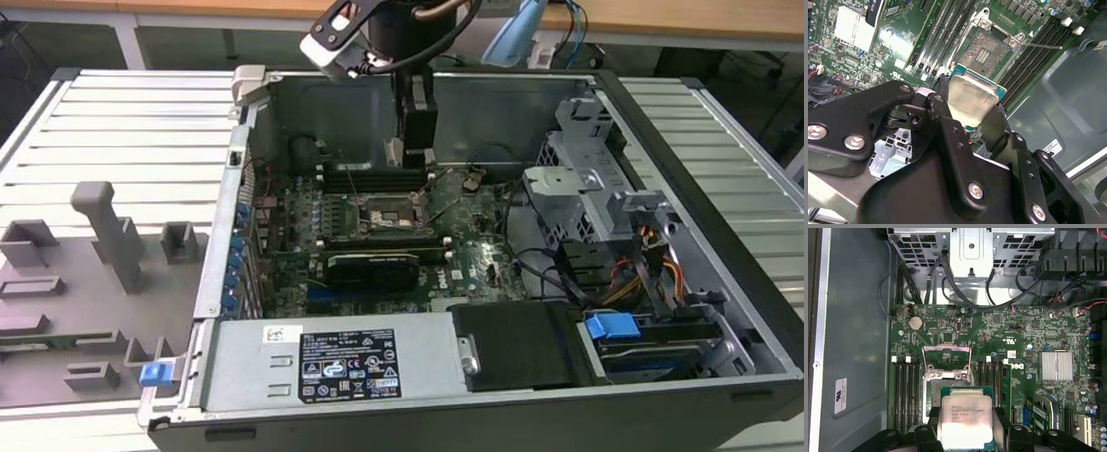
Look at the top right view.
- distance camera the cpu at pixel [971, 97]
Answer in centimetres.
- 15 cm
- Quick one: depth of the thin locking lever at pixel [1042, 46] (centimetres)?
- 24 cm
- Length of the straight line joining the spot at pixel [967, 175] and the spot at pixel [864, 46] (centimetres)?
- 24 cm
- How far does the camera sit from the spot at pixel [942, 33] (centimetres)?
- 23 cm
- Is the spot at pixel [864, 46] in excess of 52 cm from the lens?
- no
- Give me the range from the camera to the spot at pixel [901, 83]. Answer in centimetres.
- 11 cm
